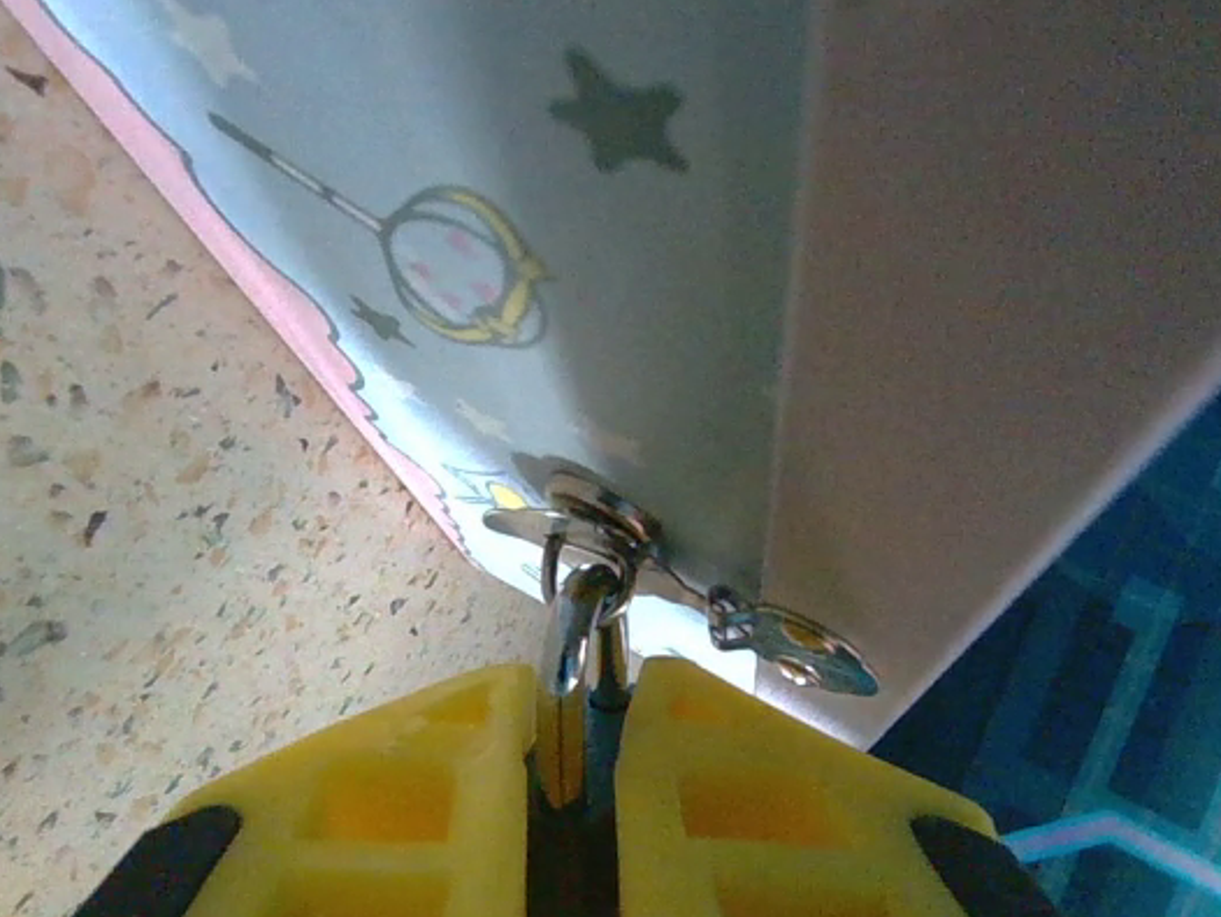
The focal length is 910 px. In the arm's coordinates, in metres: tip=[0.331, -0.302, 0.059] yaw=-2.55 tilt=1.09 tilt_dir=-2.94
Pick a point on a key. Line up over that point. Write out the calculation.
Key: at (792, 637)
Spot straight below the gripper: (240, 524)
Offset right in the image ~ 0.017 m
Offset up in the image ~ 0.005 m, ignoring height (the point only appears below the landing spot because of the viewpoint)
Image right, in the arm's axes = (cos(yaw), sin(yaw)) = (cos(-2.55), sin(-2.55)) = (-0.830, -0.558)
Image up, in the arm's axes = (-sin(yaw), cos(yaw)) = (0.558, -0.830)
Move = offset right * image right + offset up * image up = 0.017 * (-0.830, -0.558) + 0.005 * (0.558, -0.830) = (-0.011, -0.014) m
New position = tip + move = (0.331, -0.302) + (-0.011, -0.014) = (0.320, -0.316) m
Length of the move = sqrt((-0.011)**2 + (-0.014)**2) = 0.018 m
Already lined up (within 0.02 m)? 0.018 < 0.02, so yes
